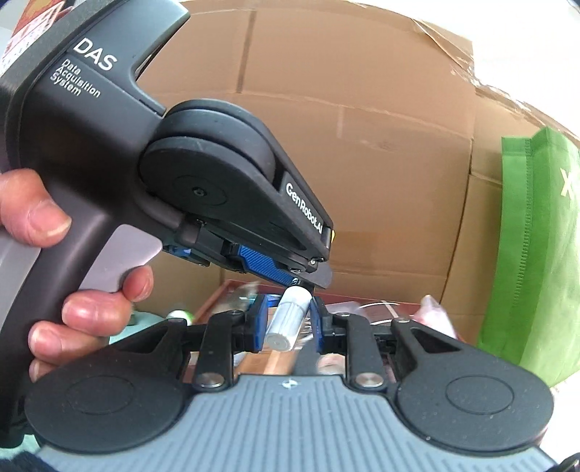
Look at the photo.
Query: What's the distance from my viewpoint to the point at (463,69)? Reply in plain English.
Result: Maybe 30.2 centimeters.
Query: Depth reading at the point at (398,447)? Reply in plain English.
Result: Its depth is about 3.6 centimeters.
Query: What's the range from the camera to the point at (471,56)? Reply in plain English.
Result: It's about 29.3 centimeters away.
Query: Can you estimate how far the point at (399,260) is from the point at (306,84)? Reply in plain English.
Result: Roughly 28.5 centimeters.
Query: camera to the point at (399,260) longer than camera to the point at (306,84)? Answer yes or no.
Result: yes
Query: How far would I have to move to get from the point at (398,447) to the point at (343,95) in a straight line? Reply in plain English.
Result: Somewhere around 37.4 centimeters.
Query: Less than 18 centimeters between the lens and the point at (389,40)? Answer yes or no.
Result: no
